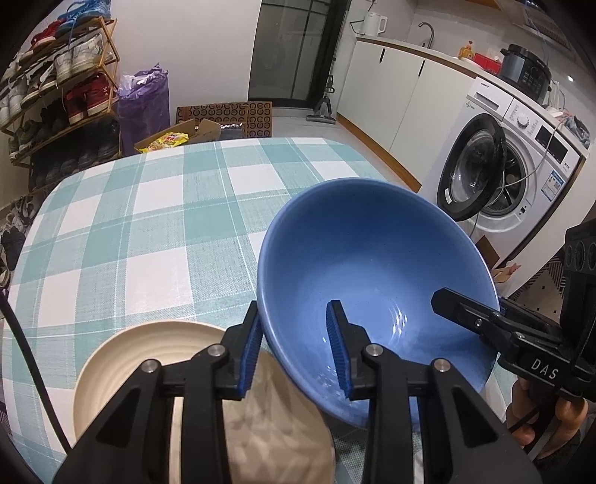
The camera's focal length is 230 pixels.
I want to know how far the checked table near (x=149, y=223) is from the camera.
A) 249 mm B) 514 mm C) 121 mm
A

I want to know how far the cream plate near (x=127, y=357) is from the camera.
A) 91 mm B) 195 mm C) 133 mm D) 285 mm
C

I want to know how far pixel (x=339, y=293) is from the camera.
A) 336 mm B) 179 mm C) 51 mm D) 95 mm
B

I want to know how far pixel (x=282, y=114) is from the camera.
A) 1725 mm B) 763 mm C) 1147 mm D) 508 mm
A

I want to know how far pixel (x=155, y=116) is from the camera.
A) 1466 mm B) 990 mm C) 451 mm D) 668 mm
D

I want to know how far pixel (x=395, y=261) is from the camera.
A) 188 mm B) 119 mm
A

